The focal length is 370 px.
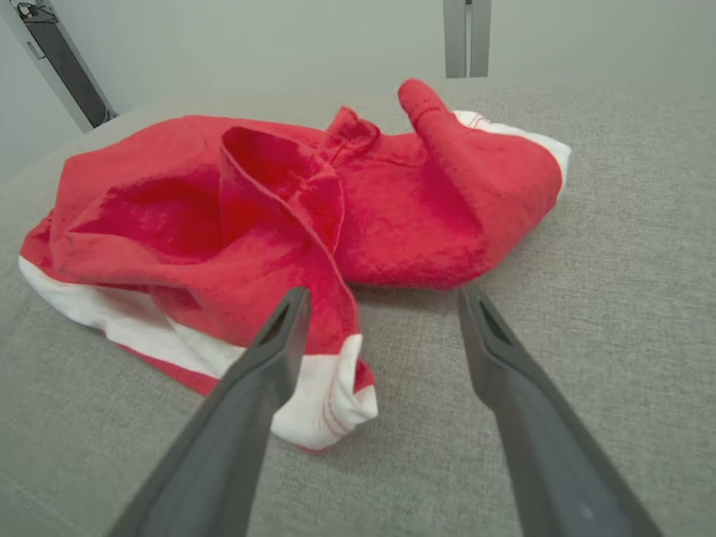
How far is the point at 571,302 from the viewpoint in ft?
0.537

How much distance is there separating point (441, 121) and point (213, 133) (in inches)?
4.98

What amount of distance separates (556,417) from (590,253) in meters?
0.141

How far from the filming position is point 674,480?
116 mm

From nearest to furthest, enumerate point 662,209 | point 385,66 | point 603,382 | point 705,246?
point 603,382 < point 705,246 < point 662,209 < point 385,66

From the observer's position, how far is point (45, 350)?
225mm

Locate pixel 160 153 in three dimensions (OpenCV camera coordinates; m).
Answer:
(-0.114, -0.066, 0.213)

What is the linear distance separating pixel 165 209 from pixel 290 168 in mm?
73

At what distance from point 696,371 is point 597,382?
3.8cm

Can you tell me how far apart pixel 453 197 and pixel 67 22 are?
4.066 ft

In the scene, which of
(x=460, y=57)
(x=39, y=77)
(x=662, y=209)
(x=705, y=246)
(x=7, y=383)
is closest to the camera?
(x=705, y=246)

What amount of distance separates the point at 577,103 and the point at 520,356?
0.981 ft

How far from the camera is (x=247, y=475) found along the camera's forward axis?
6.8cm

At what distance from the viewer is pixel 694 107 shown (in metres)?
0.259

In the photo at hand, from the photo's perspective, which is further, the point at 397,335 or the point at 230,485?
the point at 397,335

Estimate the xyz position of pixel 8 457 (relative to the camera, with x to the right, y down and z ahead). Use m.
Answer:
(-0.183, 0.099, 0.189)

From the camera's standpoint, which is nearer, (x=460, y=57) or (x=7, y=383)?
(x=7, y=383)

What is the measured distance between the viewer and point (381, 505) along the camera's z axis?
0.134m

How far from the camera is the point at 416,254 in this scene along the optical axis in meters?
0.159

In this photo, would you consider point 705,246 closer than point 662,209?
Yes

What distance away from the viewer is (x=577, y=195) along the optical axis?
0.208 meters

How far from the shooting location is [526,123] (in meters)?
0.275

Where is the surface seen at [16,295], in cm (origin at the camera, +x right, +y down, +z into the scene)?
(-24.8, 2.0, 26.6)
